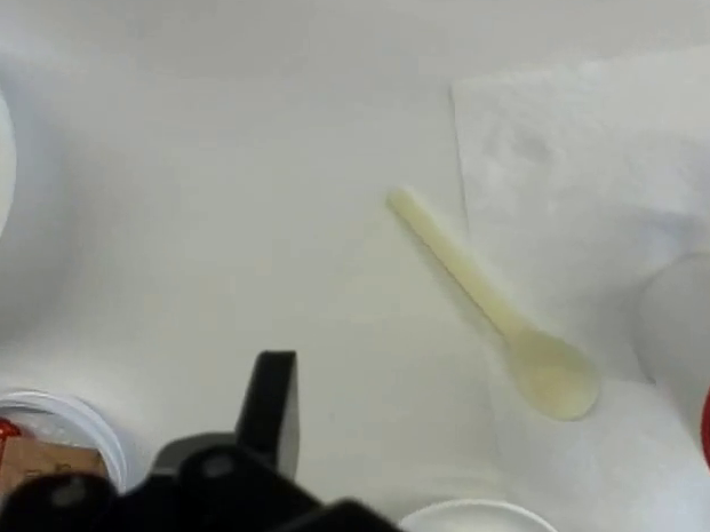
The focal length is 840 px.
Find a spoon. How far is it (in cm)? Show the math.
Location: (497, 306)
Edge pixels: (417, 239), (588, 411)
Apparent span = sqrt((588 - 417)**2 + (411 - 239)**2) = 243 px
Actual span ~ 12.8 cm
Distance = focal length * actual span / apparent span = 840 * 12.8 / 243 = 44.2 cm
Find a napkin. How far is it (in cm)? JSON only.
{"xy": [616, 122], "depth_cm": 39.1}
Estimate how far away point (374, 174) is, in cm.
40.1
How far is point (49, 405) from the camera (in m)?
0.415
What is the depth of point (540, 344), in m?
0.425
